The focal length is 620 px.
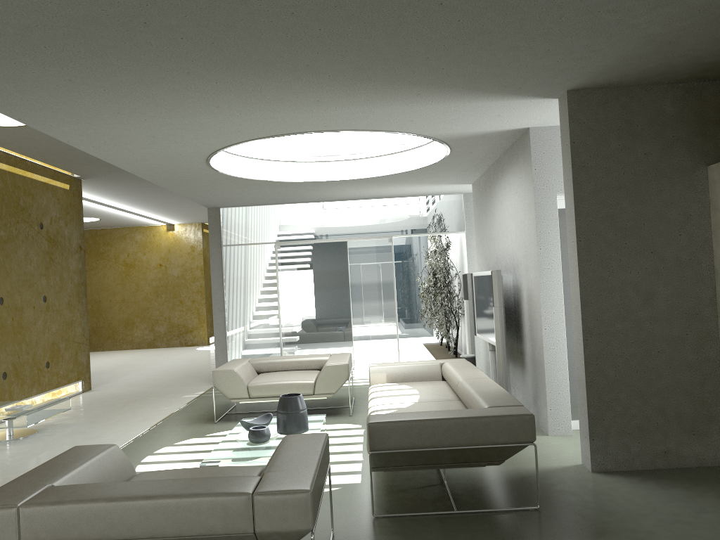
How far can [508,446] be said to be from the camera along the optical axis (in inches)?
149

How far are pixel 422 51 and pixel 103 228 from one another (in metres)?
15.1

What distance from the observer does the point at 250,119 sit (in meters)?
4.71

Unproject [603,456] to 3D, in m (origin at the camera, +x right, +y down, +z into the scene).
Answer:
(1.71, 1.31, 4.37)

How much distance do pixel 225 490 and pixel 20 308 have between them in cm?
651

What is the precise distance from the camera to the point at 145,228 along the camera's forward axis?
16.7m

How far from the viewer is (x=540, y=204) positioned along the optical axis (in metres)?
5.46

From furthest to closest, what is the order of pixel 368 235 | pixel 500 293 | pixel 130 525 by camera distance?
pixel 368 235 > pixel 500 293 > pixel 130 525

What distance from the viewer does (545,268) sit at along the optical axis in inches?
214

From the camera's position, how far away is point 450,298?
9856mm

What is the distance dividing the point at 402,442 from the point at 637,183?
8.08 ft

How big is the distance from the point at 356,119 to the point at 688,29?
235 cm

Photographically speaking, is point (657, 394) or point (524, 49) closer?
point (524, 49)

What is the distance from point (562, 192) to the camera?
5.46m

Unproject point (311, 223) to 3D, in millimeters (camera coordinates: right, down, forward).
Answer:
(-733, -711, 9484)

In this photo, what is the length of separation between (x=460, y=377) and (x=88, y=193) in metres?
8.54

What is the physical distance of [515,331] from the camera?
21.2 ft

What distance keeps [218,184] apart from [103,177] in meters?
3.26

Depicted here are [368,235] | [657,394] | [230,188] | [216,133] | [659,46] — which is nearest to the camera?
[659,46]

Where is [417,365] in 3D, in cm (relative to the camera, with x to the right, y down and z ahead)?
(58, 97, 627)

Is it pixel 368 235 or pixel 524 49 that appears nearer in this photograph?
pixel 524 49

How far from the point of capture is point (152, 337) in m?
16.7

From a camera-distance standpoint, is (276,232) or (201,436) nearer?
(201,436)
